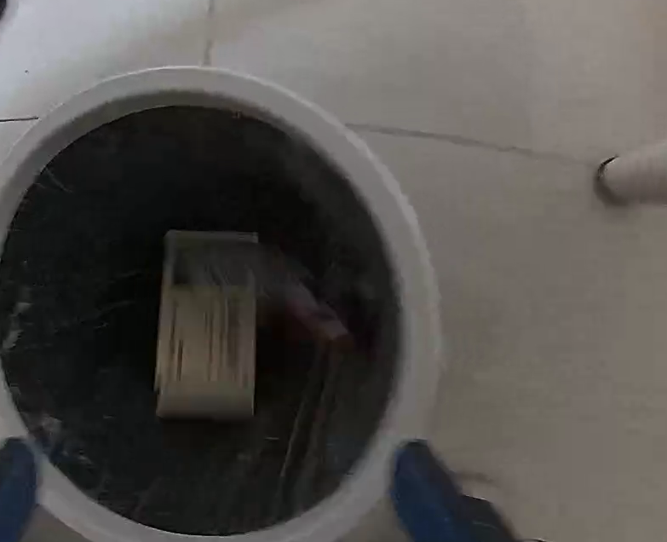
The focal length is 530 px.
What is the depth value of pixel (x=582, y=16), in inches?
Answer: 16.3
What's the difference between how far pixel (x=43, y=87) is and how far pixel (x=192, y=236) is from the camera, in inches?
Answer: 4.9
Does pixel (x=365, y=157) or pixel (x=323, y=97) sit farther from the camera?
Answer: pixel (x=323, y=97)
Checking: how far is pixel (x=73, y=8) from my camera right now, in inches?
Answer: 19.2
